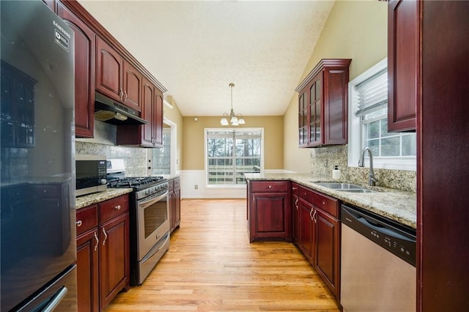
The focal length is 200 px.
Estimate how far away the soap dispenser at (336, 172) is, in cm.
250.4
